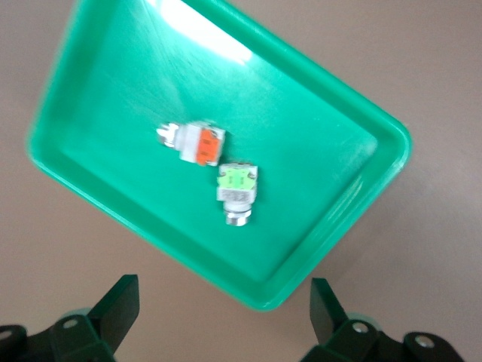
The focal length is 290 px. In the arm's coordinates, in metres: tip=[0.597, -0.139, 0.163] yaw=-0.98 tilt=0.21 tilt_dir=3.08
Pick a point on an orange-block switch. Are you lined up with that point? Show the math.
Orange-block switch: pixel (194, 142)
Where the gripper would land: (251, 208)
Offset right in the image ~ -0.054 m
Offset up in the image ~ 0.071 m
Image right, in the arm's axes = (cos(yaw), sin(yaw)) = (cos(-0.98), sin(-0.98)) = (0.557, -0.830)
Image up, in the arm's axes = (-sin(yaw), cos(yaw)) = (0.830, 0.557)
Move = offset right * image right + offset up * image up = -0.054 * (0.557, -0.830) + 0.071 * (0.830, 0.557) = (0.029, 0.084) m
Goal = tip + move = (0.597, -0.139) + (0.029, 0.084) = (0.626, -0.055) m
Distance to move = sqrt(0.029**2 + 0.084**2) = 0.089 m
Lined up (within 0.02 m)? 0.089 >= 0.02, so no
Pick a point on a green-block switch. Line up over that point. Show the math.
Green-block switch: pixel (236, 188)
Where the gripper would land: (251, 208)
Offset right in the image ~ -0.014 m
Offset up in the image ~ 0.024 m
Image right, in the arm's axes = (cos(yaw), sin(yaw)) = (cos(-0.98), sin(-0.98)) = (0.557, -0.830)
Image up, in the arm's axes = (-sin(yaw), cos(yaw)) = (0.830, 0.557)
Move = offset right * image right + offset up * image up = -0.014 * (0.557, -0.830) + 0.024 * (0.830, 0.557) = (0.012, 0.025) m
Goal = tip + move = (0.597, -0.139) + (0.012, 0.025) = (0.609, -0.114) m
Distance to move = sqrt(0.012**2 + 0.025**2) = 0.028 m
Already lined up (within 0.02 m)? 0.028 >= 0.02, so no
